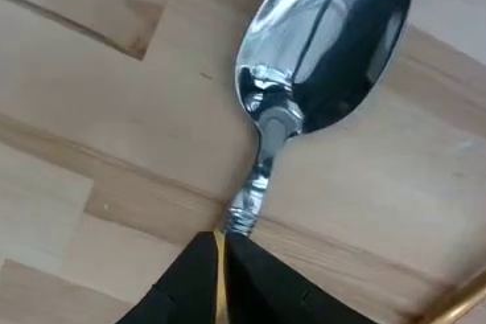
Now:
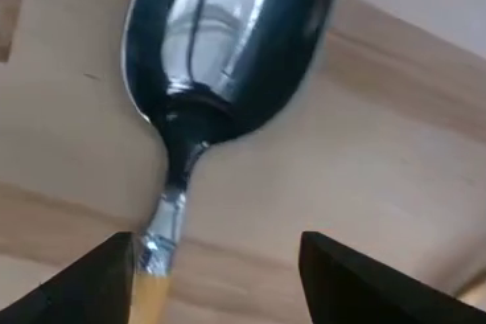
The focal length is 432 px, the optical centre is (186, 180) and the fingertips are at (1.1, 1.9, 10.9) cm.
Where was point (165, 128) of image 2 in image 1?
[260, 120]
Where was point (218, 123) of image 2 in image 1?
[302, 119]
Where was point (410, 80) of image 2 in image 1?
[451, 92]
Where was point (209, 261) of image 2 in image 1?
[276, 236]
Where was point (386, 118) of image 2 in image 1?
[430, 122]
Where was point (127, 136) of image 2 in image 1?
[226, 126]
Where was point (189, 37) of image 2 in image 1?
[291, 47]
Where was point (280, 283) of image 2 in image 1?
[331, 260]
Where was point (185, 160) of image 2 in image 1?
[272, 148]
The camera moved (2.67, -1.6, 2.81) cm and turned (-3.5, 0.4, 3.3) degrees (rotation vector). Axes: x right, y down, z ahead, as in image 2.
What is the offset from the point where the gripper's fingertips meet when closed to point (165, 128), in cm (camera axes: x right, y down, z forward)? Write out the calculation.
In image 1: (260, 120)
Lens distortion: small
With the camera's turn undone = (260, 120) rotated by (3.5, -0.4, -3.3) degrees = (253, 89)
Shift in x = 253 - 165 = 88 px
Pixels from centre = 253 - 186 = 67 px
Depth = (focal length * move right - pixels from centre * move ahead) / shift = (432 * 2.67 - 67 * 2.81) / 88 = (1153.44 - 188.27) / 88 = 965.17 / 88 = 11.0 cm
Right of the camera = (x - centre x) * depth / focal length = (165 - 186) * 11.0 / 432 = -0.5 cm
Down from the camera = (y - centre y) * depth / focal length = (128 - 180) * 11.0 / 432 = -1.3 cm
From the fingertips = (right, down, depth) - fingertips = (-0.5, -1.3, 11.0) - (1.1, 1.9, 10.9) = (-1.6, -3.2, 0.1) cm
If I closed now, would that point be between the fingertips? no
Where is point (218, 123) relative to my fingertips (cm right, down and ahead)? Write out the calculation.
In image 1: (302, 119)
Lens distortion: small
With the camera's turn undone = (302, 119) rotated by (3.5, -0.4, -3.3) degrees = (296, 85)
Shift in x = 296 - 218 = 78 px
Pixels from centre = 296 - 186 = 110 px
Depth = (focal length * move right - pixels from centre * move ahead) / shift = (432 * 2.67 - 110 * 2.81) / 78 = (1153.44 - 309.1) / 78 = 844.34 / 78 = 10.8 cm
Right of the camera = (x - centre x) * depth / focal length = (218 - 186) * 10.8 / 432 = 0.8 cm
Down from the camera = (y - centre y) * depth / focal length = (123 - 180) * 10.8 / 432 = -1.4 cm
From the fingertips = (right, down, depth) - fingertips = (0.8, -1.4, 10.8) - (1.1, 1.9, 10.9) = (-0.3, -3.3, -0.1) cm
If I closed now, would that point be between the fingertips? no
